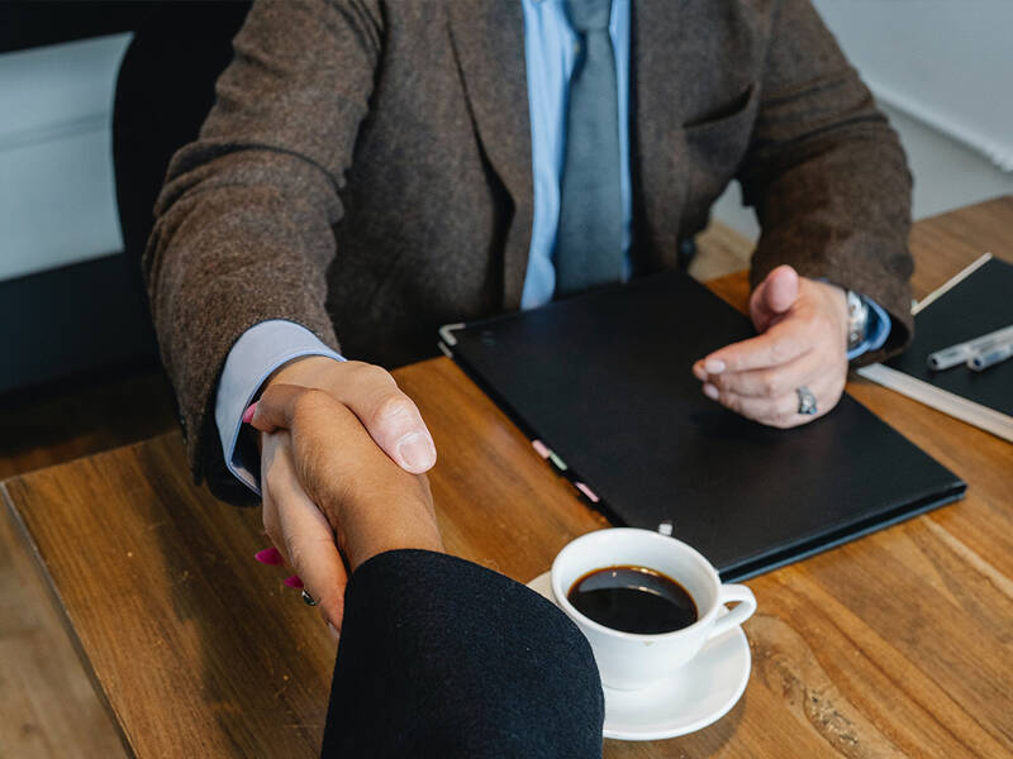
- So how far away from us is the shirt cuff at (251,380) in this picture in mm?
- 965 mm
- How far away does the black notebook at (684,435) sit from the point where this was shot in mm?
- 1059 mm
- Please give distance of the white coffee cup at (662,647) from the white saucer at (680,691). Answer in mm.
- 51 mm
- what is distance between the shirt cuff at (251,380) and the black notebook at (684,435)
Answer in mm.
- 301 mm
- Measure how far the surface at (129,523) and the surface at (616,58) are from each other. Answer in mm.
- 620 mm
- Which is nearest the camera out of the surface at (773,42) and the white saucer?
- the white saucer
